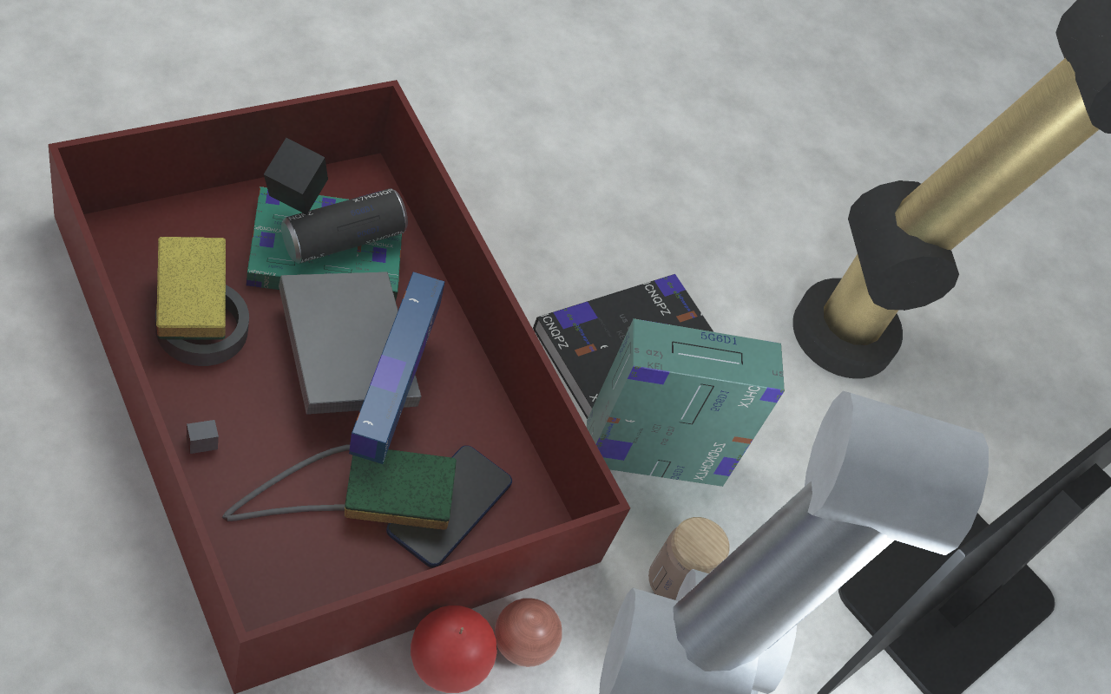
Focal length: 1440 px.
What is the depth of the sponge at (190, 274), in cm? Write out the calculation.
True span ≈ 11.3 cm
Opposite edges: (190, 237), (190, 338)
Span in pixels = 338 - 237 = 101 px
Distance from the camera = focal length × true span / span in pixels = 1440 × 11.3 / 101 = 161.1 cm
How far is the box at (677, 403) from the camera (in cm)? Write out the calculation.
True span ≈ 17.6 cm
Opposite edges: (600, 390), (766, 418)
Span in pixels = √((766 - 600)² + (418 - 390)²) = 168 px
Distance from the camera = focal length × true span / span in pixels = 1440 × 17.6 / 168 = 150.9 cm
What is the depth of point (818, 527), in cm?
102.7
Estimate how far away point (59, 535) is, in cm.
140.1
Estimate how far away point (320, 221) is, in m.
1.587
